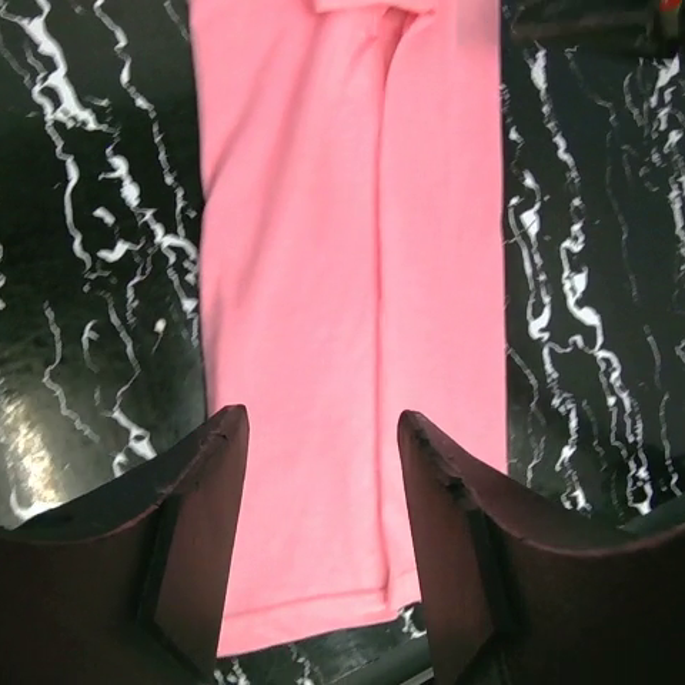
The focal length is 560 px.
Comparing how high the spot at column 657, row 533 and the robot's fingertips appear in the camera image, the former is lower.
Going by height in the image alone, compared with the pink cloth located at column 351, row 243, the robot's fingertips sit lower.
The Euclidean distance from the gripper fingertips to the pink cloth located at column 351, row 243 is 222 mm.
